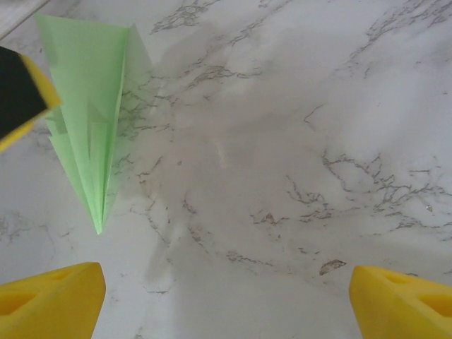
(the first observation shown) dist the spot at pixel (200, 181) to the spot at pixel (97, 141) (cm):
12
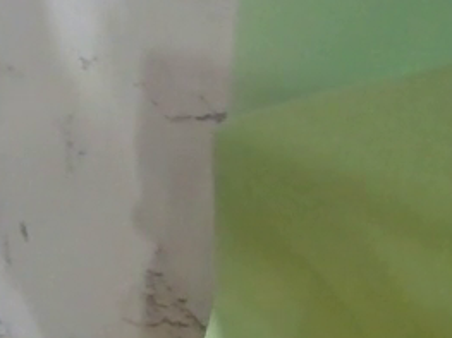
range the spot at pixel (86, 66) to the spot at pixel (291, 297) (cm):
7
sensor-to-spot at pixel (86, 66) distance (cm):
14
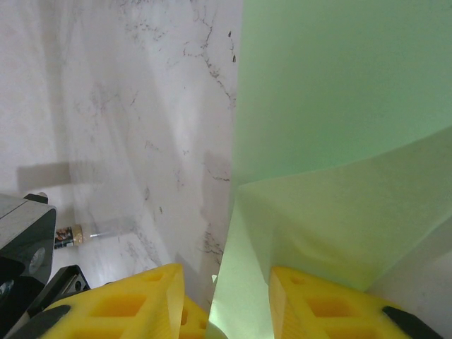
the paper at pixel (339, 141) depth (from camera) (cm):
8
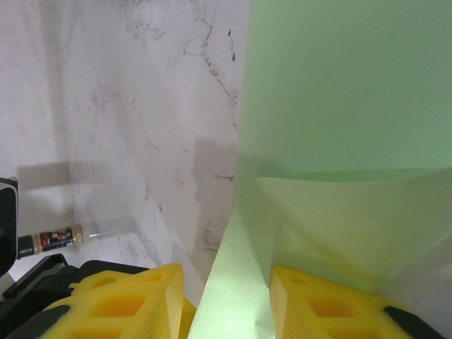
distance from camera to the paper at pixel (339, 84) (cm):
8
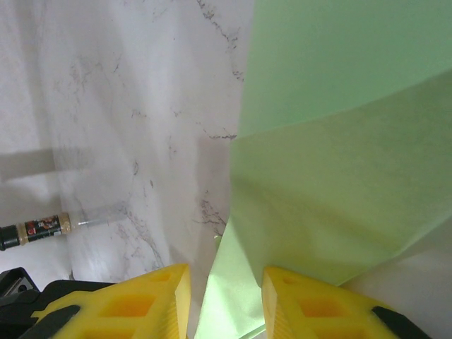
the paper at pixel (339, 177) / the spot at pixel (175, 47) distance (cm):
10
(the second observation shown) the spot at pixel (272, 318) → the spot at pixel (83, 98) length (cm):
7
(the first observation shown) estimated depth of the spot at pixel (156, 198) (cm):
22
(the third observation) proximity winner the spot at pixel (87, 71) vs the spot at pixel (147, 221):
spot at pixel (147, 221)
